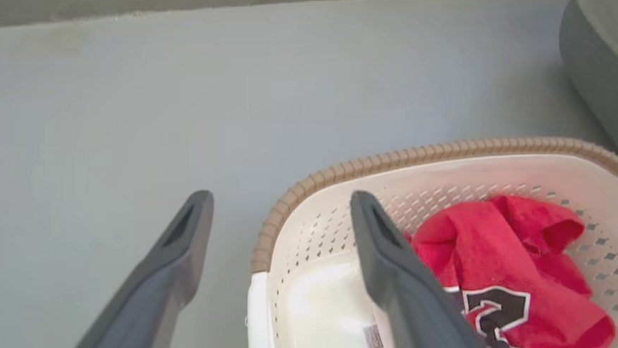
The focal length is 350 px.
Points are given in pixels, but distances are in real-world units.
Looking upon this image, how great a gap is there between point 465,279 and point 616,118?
0.926ft

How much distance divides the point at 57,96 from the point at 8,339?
259mm

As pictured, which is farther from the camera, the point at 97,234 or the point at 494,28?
the point at 494,28

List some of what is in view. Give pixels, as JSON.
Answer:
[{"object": "basket", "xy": [454, 150]}]

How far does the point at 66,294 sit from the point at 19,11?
339 millimetres

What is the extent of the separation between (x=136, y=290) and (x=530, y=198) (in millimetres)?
305

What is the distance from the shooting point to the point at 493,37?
553mm

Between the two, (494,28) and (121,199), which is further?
(494,28)

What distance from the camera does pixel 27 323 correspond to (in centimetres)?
26.7

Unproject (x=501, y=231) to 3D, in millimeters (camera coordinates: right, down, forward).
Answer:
(137, 41, 263)

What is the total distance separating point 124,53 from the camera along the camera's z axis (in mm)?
413

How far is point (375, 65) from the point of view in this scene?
0.481 m

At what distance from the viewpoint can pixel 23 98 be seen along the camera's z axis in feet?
1.180

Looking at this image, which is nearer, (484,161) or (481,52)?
(484,161)

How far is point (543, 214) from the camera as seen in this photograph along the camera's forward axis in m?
0.274

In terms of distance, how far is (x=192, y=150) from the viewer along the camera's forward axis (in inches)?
14.70

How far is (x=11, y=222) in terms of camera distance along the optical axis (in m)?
0.300

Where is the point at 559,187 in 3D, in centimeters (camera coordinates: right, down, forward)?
(18.8, 1.0, 27.9)
